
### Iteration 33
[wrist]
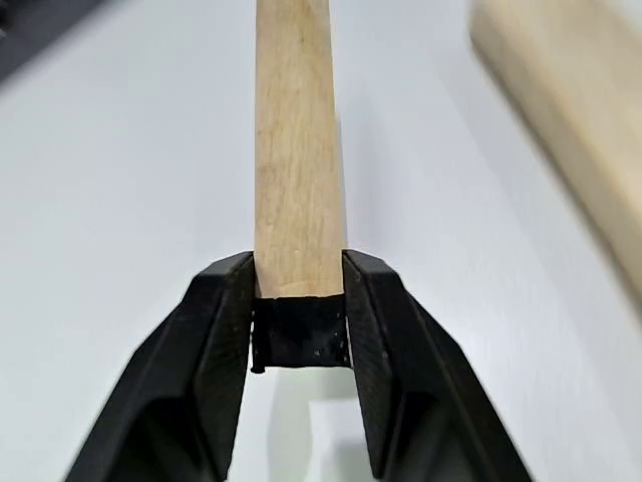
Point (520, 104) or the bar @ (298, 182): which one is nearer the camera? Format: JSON {"value": "bar @ (298, 182)"}
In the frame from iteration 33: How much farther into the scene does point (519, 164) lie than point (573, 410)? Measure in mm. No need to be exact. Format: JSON {"value_mm": 39}
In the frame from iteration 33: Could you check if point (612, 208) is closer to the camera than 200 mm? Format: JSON {"value": true}

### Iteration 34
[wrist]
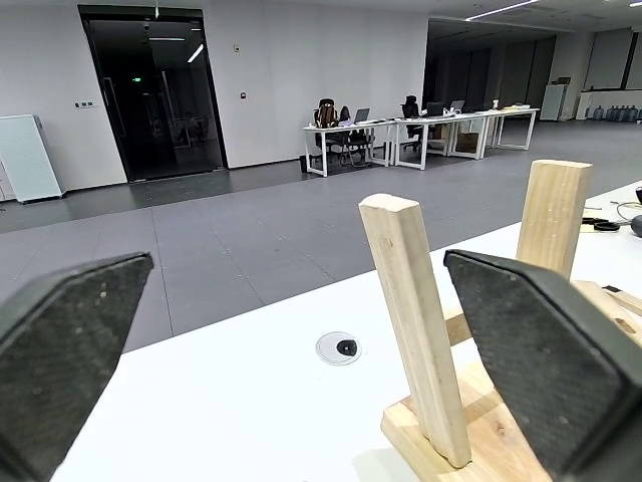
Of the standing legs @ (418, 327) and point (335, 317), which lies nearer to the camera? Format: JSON {"value": "standing legs @ (418, 327)"}
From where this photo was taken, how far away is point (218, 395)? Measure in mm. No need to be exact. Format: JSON {"value_mm": 352}
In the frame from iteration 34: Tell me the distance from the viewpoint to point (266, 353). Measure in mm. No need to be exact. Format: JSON {"value_mm": 407}

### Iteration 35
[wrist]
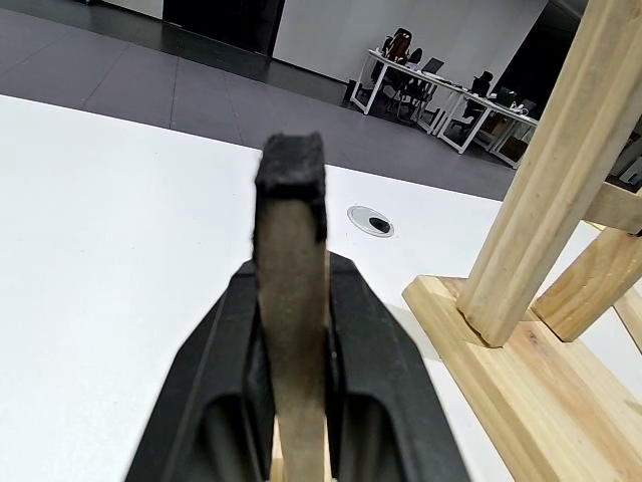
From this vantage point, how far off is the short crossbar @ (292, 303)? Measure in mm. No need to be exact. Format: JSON {"value_mm": 59}
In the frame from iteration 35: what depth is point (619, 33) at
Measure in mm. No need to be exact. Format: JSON {"value_mm": 133}
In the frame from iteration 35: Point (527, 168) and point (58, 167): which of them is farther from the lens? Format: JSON {"value": "point (58, 167)"}
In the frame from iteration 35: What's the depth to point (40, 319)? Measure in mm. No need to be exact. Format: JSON {"value_mm": 159}
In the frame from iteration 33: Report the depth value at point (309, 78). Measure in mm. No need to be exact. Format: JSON {"value_mm": 109}
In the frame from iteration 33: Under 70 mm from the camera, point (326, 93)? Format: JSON {"value": false}
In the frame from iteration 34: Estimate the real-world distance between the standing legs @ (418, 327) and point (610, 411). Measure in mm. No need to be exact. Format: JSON {"value_mm": 154}
